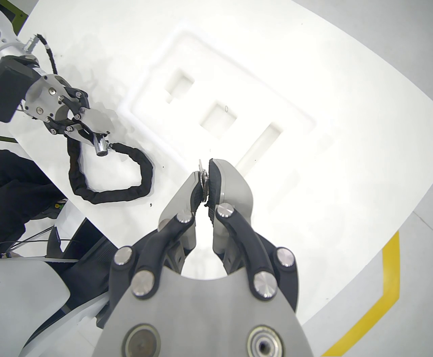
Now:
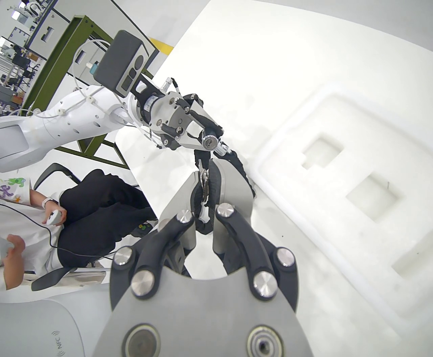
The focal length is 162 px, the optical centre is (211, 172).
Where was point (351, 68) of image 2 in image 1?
[209, 9]
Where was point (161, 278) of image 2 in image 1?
on the gripper
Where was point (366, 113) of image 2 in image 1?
[210, 48]
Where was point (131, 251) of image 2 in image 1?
on the gripper
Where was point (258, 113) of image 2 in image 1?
[132, 55]
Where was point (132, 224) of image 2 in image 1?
[37, 202]
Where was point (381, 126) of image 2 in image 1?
[220, 60]
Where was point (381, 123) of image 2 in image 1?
[220, 56]
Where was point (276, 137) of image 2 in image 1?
[142, 75]
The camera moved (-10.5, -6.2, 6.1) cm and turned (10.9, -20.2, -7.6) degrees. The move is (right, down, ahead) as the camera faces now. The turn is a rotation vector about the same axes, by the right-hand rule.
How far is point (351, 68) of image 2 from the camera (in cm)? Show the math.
Match in image 1: (209, 9)
Lens distortion: too large to triangulate
Estimated depth ~ 26.2 cm
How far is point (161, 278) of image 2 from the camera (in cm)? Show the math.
Match in image 1: it moves with the camera, so can't triangulate
Estimated depth ~ 6.1 cm
